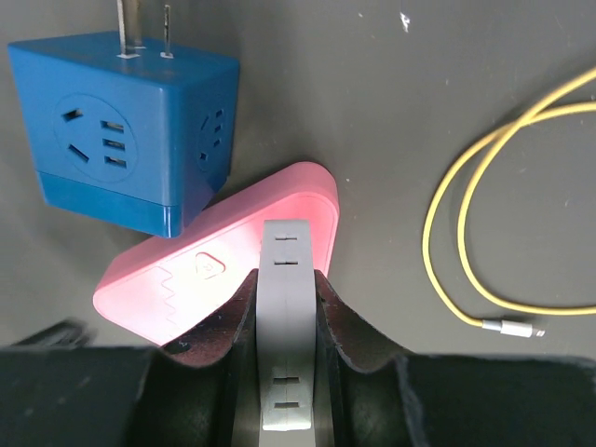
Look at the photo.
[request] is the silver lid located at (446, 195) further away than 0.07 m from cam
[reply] not in view
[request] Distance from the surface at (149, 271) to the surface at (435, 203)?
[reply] 0.139 m
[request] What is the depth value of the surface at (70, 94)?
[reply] 0.116 m
